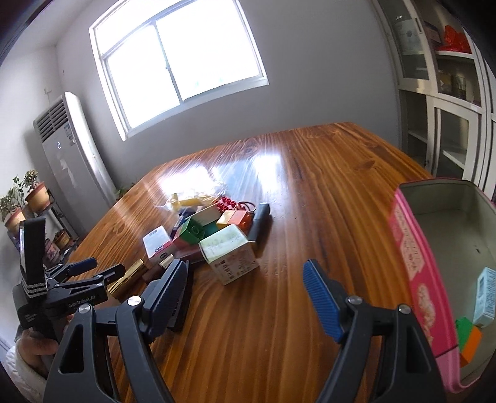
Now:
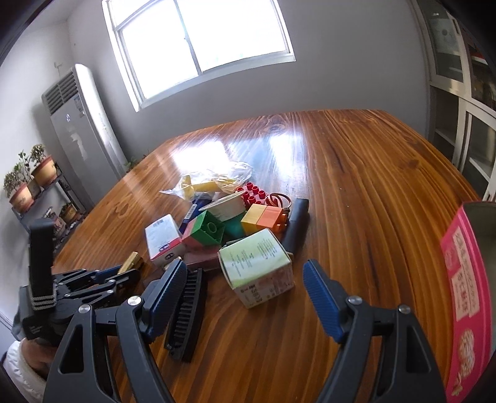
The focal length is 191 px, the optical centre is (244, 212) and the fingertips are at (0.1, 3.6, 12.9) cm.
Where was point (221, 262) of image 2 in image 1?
[201, 249]
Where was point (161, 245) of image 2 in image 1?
[157, 247]
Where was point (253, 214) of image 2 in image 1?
[225, 217]
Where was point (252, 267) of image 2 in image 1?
[222, 248]
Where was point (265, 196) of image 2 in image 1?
[235, 204]
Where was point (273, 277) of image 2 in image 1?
[238, 255]
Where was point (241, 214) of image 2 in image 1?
[217, 219]
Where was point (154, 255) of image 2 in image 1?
[151, 255]
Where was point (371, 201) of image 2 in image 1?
[324, 200]
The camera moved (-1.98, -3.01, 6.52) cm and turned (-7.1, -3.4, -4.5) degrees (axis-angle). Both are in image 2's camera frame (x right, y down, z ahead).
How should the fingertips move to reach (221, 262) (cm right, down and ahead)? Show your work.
Same point in image 1: (201, 249)
Lens distortion: small
Without the rotation = (201, 249) rotated by (7.1, 3.4, 4.5) degrees = (212, 222)
Parallax in y = 222 − 262 = -40 px
Pixels from centre = 222 − 212 = 10 px
Depth = (focal length × move down − pixels from centre × move ahead) / parallax = (191 × (-3.01) − 10 × 6.52) / (-40) = (-574.91 − 65.2) / (-40) = -640.11 / (-40) = 16.0 cm
Right of the camera = (x − centre x) × depth / focal length = (221 − 244) × 16.0 / 191 = -1.9 cm
Down from the camera = (y − centre y) × depth / focal length = (262 − 212) × 16.0 / 191 = 4.2 cm
Offset = (right, down, depth) − fingertips = (-1.9, 4.2, 16.0) − (0.1, 3.6, 12.9) = (-2.0, 0.6, 3.1) cm
Between the fingers? no
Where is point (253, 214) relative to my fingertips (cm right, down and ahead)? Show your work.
Same point in image 1: (225, 217)
Lens distortion: small
Without the rotation = (225, 217) rotated by (7.1, 3.4, 4.5) degrees = (237, 192)
Parallax in y = 192 − 214 = -22 px
Pixels from centre = 192 − 212 = -20 px
Depth = (focal length × move down − pixels from centre × move ahead) / parallax = (191 × (-3.01) − (-20) × 6.52) / (-22) = (-574.91 − (-130.4)) / (-22) = -444.51 / (-22) = 20.2 cm
Right of the camera = (x − centre x) × depth / focal length = (253 − 244) × 20.2 / 191 = 1.0 cm
Down from the camera = (y − centre y) × depth / focal length = (214 − 212) × 20.2 / 191 = 0.2 cm
Offset = (right, down, depth) − fingertips = (1.0, 0.2, 20.2) − (0.1, 3.6, 12.9) = (0.9, -3.4, 7.3) cm
Between the fingers? no
